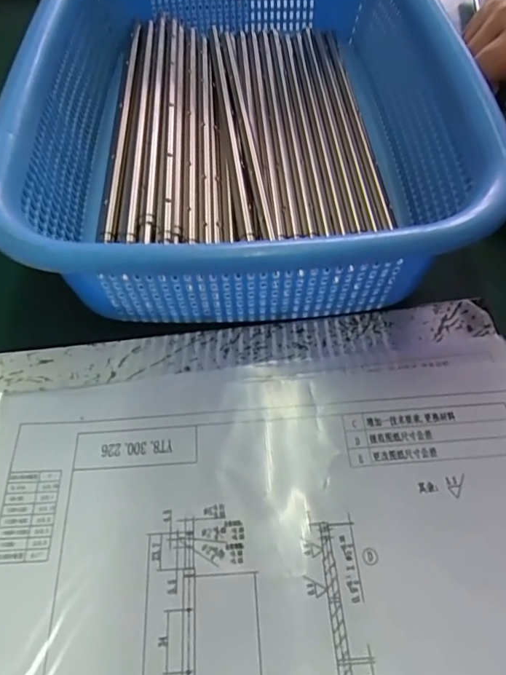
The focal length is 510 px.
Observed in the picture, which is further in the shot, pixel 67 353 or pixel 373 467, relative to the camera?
pixel 67 353

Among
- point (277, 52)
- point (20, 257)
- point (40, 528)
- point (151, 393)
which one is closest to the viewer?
point (20, 257)

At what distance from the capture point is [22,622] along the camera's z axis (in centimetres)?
17.4

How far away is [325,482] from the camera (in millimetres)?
195

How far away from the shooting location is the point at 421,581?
0.587 ft

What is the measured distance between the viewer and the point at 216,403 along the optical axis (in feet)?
0.69

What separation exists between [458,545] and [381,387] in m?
0.06

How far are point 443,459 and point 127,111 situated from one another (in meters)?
0.25

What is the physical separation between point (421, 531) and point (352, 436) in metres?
0.04

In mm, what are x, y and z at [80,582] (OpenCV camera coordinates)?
(-58, 81, 180)

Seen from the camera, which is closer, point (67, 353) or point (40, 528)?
point (40, 528)

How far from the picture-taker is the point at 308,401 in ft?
0.68

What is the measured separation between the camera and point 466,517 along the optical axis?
187 millimetres

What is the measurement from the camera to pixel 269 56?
0.33 m

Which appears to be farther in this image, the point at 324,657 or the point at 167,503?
the point at 167,503

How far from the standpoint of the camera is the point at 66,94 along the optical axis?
257 millimetres

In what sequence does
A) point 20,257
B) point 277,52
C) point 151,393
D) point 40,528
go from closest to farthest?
point 20,257 < point 40,528 < point 151,393 < point 277,52

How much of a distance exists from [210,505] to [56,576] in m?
0.06

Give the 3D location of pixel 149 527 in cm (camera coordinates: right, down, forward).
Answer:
(-3.7, 6.6, 18.9)

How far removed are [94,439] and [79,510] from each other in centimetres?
2.6

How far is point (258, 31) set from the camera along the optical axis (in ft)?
1.14

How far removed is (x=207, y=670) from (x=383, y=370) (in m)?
0.12

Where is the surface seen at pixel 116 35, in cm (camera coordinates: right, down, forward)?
(-9.6, -21.1, 33.0)
